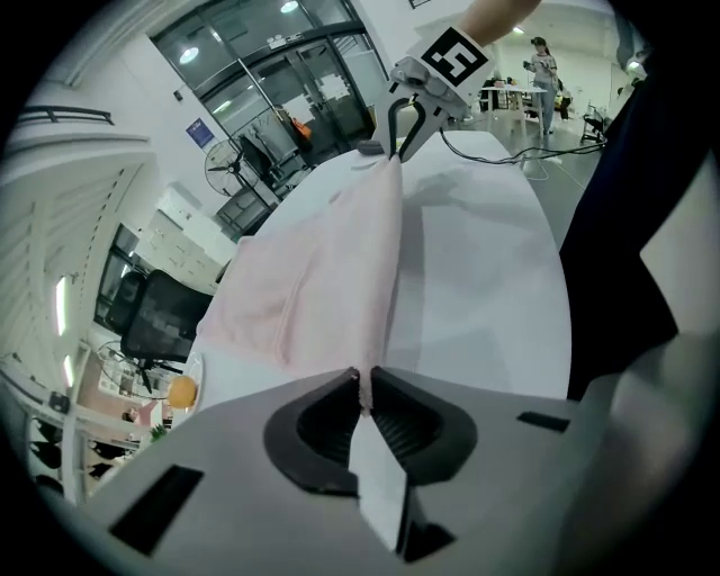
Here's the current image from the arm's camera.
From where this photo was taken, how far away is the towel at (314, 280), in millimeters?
~251mm
